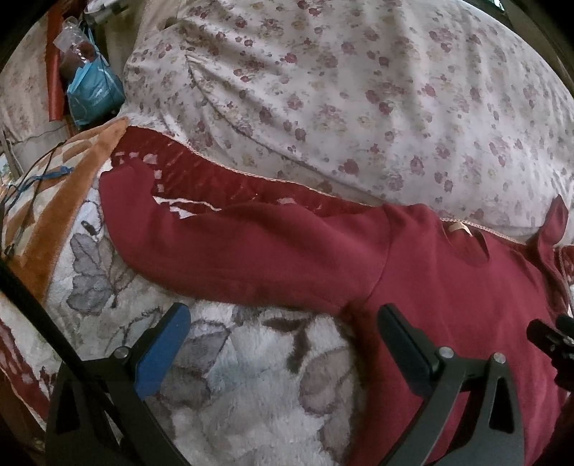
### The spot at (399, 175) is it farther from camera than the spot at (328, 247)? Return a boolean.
True

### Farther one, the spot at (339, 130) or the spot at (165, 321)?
The spot at (339, 130) is farther.

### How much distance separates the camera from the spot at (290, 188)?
I'd estimate 0.338 metres.

